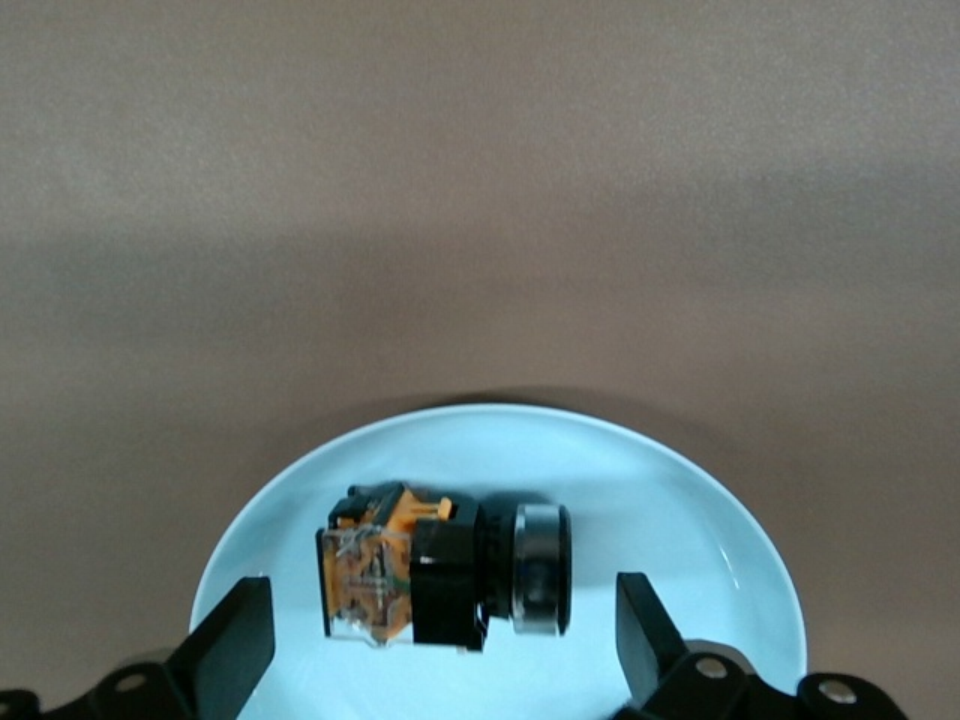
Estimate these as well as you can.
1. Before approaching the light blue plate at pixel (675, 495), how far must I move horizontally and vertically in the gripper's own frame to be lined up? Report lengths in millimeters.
Right: 66 mm / up: 24 mm.
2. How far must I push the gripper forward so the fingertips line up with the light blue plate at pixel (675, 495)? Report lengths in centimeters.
Approximately 0.7 cm.
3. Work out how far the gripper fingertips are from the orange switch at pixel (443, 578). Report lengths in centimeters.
Approximately 2.0 cm.
